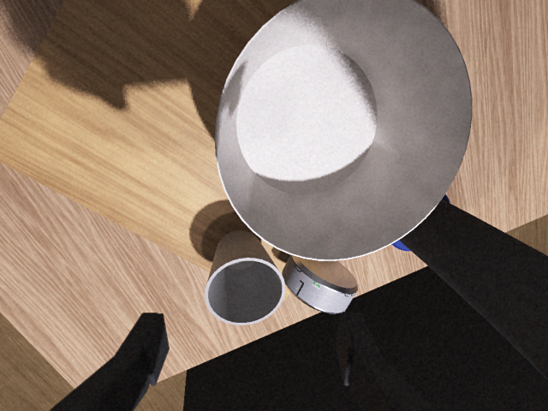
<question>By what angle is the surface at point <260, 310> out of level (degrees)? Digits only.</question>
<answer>82</answer>
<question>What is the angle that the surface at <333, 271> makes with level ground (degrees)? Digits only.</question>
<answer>90</answer>
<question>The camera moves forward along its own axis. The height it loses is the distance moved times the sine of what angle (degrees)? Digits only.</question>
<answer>66</answer>
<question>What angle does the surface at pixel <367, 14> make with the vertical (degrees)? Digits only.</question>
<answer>10</answer>
